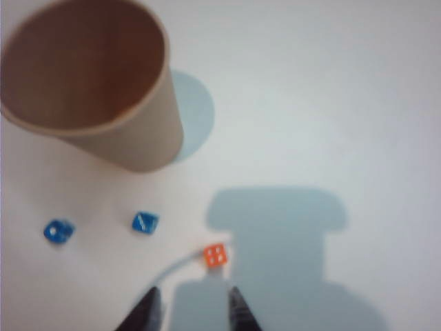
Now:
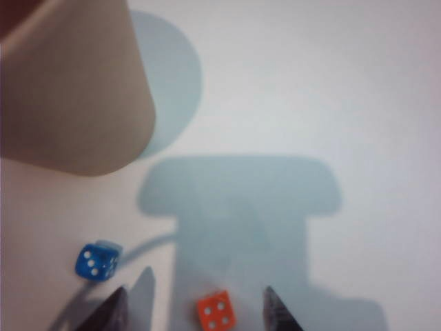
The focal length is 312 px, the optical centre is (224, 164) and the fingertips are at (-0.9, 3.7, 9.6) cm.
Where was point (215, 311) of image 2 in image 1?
[214, 252]
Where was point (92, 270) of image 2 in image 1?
[142, 227]
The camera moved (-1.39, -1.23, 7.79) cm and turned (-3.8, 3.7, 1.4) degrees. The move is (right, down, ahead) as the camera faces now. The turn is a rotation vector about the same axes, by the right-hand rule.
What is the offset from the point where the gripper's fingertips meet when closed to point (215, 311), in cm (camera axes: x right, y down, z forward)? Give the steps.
In image 1: (214, 252)
Lens distortion: small
With the camera's turn undone = (214, 252) rotated by (3.8, -3.7, -1.4) degrees = (196, 231)
Disparity in y = 231 - 311 = -80 px
Pixels from centre = 231 - 164 = 67 px
Depth = (focal length * move down - pixels from centre * move ahead) / disparity = (312 * (-1.23) - 67 * 7.79) / (-80) = (-383.76 - 521.93) / (-80) = -905.69 / (-80) = 11.3 cm
Right of the camera = (x - centre x) * depth / focal length = (215 - 224) * 11.3 / 312 = -0.3 cm
Down from the camera = (y - centre y) * depth / focal length = (311 - 164) * 11.3 / 312 = 5.3 cm
Offset = (right, down, depth) - fingertips = (-0.3, 5.3, 11.3) - (-0.9, 3.7, 9.6) = (0.6, 1.6, 1.7) cm
Between the fingers? no
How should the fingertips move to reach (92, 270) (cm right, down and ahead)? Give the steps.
In image 1: (142, 227)
Lens distortion: small
With the camera's turn undone = (142, 227) rotated by (3.8, -3.7, -1.4) degrees = (122, 209)
Disparity in y = 209 - 270 = -61 px
Pixels from centre = 209 - 164 = 45 px
Depth = (focal length * move down - pixels from centre * move ahead) / disparity = (312 * (-1.23) - 45 * 7.79) / (-61) = (-383.76 - 350.55) / (-61) = -734.31 / (-61) = 12.0 cm
Right of the camera = (x - centre x) * depth / focal length = (92 - 224) * 12.0 / 312 = -5.1 cm
Down from the camera = (y - centre y) * depth / focal length = (270 - 164) * 12.0 / 312 = 4.1 cm
Offset = (right, down, depth) - fingertips = (-5.1, 4.1, 12.0) - (-0.9, 3.7, 9.6) = (-4.2, 0.4, 2.4) cm
Between the fingers? no
